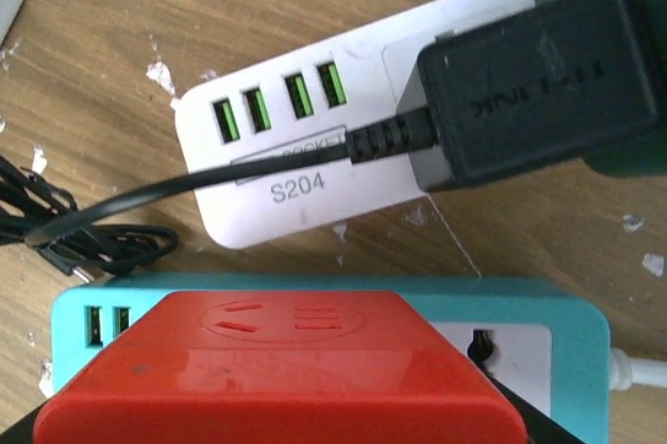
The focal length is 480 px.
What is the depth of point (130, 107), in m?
0.173
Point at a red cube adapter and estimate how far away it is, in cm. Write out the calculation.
Pixel: (238, 404)
Edge pixels: (48, 403), (506, 403)
Apparent size = 506 - 48 = 458 px
Actual size ≈ 5.5 cm
Distance = focal length * actual size / apparent size = 480 * 5.5 / 458 = 5.8 cm
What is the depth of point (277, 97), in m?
0.134
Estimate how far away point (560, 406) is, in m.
0.125
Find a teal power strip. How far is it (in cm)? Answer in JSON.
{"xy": [526, 301], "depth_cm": 12.5}
